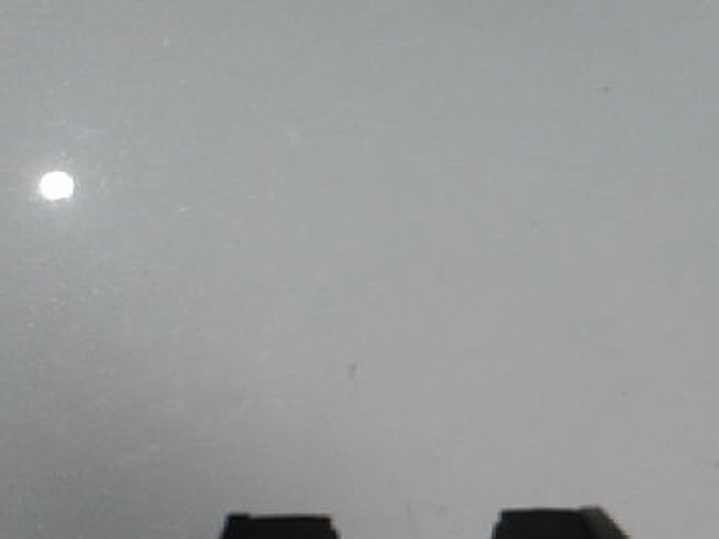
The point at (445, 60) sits 17.4 in from the camera.
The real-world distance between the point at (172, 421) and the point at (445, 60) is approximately 8.1 in.
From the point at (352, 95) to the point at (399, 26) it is 1.8 in.
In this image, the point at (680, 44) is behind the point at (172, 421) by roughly 4.8 in.
